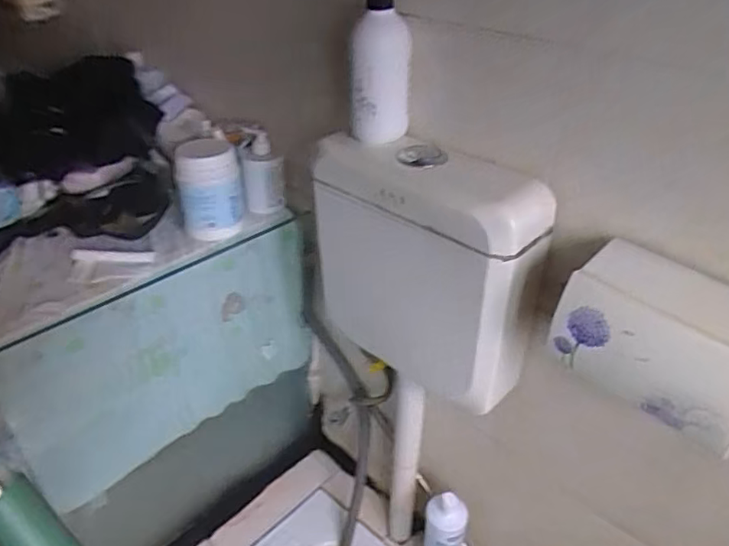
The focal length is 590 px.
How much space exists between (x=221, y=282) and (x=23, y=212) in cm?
41.7

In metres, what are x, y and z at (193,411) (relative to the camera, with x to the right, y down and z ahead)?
(-0.328, 0.265, 1.127)

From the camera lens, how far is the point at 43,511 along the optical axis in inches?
13.44

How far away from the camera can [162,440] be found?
1.106m

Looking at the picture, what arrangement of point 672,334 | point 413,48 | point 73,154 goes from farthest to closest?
point 73,154
point 413,48
point 672,334

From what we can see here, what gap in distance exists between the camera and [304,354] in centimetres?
132.5

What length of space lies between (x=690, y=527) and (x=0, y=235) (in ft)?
3.957

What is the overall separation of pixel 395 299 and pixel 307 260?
0.244m

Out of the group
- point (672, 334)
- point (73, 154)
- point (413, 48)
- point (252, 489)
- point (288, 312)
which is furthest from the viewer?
point (252, 489)

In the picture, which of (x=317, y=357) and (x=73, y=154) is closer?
(x=73, y=154)

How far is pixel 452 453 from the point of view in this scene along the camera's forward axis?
44.29 inches

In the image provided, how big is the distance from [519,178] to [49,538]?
24.14 inches

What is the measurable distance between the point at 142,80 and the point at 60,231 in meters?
0.423

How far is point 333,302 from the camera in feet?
3.768

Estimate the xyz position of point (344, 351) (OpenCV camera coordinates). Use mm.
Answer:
(-41, 159, 1205)

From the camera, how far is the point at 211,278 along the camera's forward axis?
3.362 ft

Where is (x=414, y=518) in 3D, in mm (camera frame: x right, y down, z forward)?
(108, 524, 1271)

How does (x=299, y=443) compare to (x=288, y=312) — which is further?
(x=299, y=443)

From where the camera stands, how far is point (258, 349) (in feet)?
4.023

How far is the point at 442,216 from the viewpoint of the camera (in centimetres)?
75.8

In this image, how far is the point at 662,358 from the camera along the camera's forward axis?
0.593 meters

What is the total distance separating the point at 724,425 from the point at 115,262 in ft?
2.846
